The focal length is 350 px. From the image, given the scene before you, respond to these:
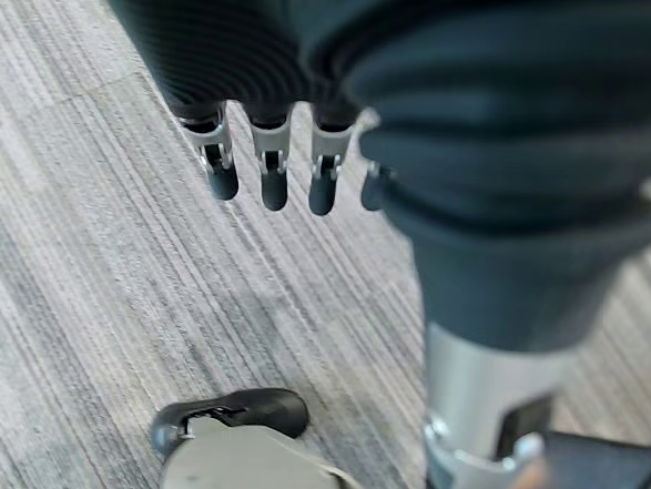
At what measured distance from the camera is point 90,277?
40.4cm

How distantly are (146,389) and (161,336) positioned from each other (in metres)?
0.06

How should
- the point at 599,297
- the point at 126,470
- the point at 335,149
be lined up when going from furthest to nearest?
the point at 126,470 → the point at 335,149 → the point at 599,297

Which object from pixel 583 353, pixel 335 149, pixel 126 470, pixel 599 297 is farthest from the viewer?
pixel 583 353

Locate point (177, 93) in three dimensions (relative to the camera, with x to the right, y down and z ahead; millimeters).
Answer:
(-36, -37, 87)

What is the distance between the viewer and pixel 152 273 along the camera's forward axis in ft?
1.36

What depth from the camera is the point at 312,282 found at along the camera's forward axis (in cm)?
43.8

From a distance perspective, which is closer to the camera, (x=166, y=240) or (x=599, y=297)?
(x=599, y=297)

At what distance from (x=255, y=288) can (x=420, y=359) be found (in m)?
0.23

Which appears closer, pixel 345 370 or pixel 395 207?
pixel 395 207

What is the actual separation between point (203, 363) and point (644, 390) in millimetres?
601

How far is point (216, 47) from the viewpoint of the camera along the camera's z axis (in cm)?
6.8

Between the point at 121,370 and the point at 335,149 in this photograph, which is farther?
the point at 121,370

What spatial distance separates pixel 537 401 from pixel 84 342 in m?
0.45

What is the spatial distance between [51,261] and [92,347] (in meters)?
0.11

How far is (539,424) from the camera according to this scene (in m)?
0.09

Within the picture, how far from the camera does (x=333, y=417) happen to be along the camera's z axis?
1.338ft

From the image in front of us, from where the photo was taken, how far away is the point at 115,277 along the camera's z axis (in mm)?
407

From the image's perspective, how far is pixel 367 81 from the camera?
62 millimetres

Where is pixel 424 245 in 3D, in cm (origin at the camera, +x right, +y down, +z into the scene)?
(1.9, 0.0, 6.7)

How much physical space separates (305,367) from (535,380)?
36.7 cm

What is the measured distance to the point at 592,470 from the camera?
15.9cm

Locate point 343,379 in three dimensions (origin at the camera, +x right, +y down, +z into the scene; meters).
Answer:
(0.022, 0.165, 0.418)
